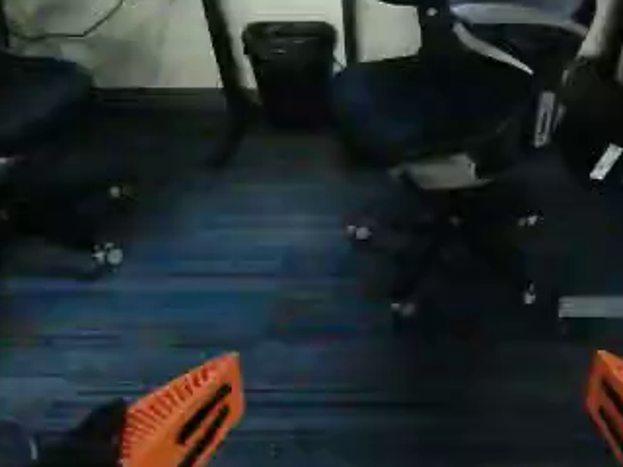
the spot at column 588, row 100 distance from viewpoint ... 1.744 metres
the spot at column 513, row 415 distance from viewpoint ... 0.997 metres
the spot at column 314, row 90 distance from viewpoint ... 2.140 metres
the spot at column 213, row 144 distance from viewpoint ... 2.160 metres
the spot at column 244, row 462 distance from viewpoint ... 1.025 metres
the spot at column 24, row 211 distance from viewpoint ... 1.706 metres
